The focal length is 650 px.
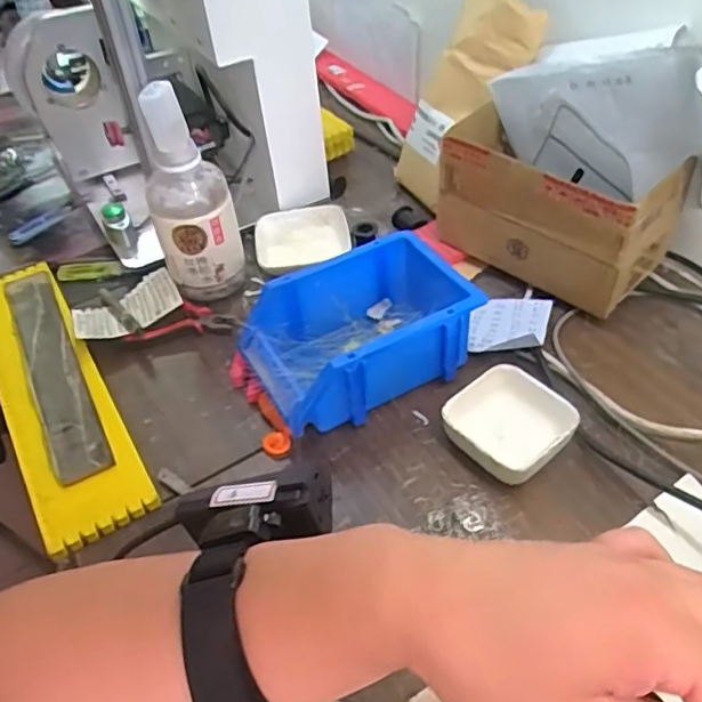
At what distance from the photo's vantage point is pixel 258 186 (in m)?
0.776

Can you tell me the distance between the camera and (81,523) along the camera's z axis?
48.3 centimetres

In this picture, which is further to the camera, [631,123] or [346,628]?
[631,123]

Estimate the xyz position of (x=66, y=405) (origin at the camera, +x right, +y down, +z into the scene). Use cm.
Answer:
(-24.3, 4.7, 56.2)

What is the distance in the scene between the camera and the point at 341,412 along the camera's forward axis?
0.526 m

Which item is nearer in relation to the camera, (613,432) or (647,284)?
(613,432)

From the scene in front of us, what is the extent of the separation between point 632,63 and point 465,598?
472 mm

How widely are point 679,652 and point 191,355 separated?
49.3cm

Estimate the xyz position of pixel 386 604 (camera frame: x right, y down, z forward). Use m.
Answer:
(0.013, 0.093, 0.242)

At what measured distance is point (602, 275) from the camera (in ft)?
1.818

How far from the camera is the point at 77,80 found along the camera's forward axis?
2.816ft

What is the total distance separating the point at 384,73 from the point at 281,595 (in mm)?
1143

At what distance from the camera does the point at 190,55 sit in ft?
2.639

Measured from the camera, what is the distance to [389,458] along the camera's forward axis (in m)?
0.510

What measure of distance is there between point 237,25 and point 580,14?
332 millimetres

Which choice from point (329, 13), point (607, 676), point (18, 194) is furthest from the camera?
point (329, 13)

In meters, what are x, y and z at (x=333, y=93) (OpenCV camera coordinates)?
(-0.027, -0.401, 1.002)

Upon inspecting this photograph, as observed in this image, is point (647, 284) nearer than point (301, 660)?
No

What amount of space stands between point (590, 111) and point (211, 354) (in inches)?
16.29

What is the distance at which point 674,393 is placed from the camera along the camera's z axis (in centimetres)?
55.0

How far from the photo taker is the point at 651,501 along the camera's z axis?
0.468m

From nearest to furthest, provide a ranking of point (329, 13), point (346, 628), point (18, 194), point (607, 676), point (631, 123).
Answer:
1. point (607, 676)
2. point (346, 628)
3. point (631, 123)
4. point (18, 194)
5. point (329, 13)

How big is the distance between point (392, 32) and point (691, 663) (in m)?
1.142
